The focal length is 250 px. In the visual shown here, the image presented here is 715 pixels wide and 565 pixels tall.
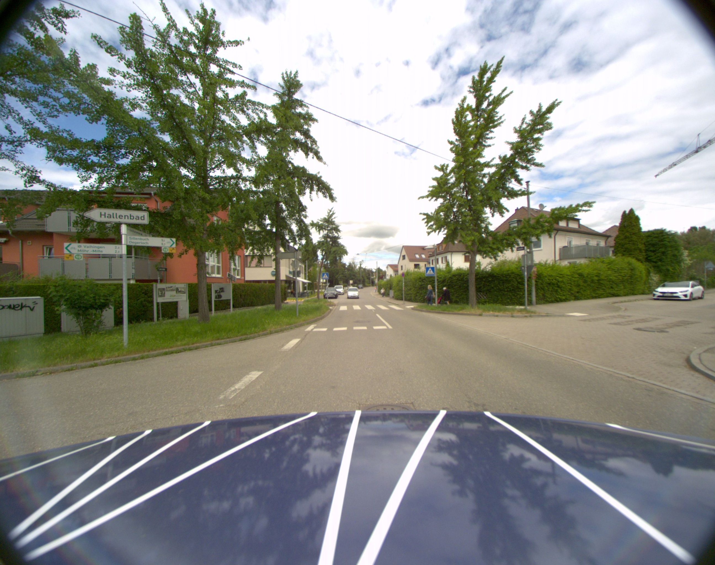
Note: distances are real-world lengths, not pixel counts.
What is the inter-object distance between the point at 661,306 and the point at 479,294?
36.7ft

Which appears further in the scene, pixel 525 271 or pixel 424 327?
pixel 525 271

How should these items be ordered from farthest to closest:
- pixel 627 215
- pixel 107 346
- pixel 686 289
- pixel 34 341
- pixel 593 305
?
pixel 627 215 → pixel 686 289 → pixel 593 305 → pixel 34 341 → pixel 107 346

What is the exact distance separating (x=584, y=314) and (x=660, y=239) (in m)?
24.0

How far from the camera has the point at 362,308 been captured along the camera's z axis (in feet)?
61.9

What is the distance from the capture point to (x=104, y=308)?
757cm

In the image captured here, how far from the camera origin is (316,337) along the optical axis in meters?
8.59

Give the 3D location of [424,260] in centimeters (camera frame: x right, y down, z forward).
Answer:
(1759, -660, 6756)

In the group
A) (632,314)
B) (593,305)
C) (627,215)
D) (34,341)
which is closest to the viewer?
(34,341)

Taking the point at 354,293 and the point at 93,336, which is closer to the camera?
the point at 93,336

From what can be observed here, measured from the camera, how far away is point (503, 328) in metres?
9.68

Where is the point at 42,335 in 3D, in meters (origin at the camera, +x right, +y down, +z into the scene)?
(-9.57, 1.53, 7.61)

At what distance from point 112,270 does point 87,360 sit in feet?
38.4

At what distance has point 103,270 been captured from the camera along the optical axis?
14037 millimetres

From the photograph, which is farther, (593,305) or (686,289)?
(686,289)

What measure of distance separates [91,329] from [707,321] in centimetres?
2330

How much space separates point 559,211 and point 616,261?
45.9 feet

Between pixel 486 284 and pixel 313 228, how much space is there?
14361 mm

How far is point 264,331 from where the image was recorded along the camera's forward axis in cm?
875

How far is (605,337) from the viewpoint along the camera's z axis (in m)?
7.90

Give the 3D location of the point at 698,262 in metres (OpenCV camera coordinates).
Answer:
(44.33, -2.96, 32.82)

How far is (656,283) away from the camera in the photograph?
25327mm

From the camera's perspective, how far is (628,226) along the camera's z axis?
24753mm
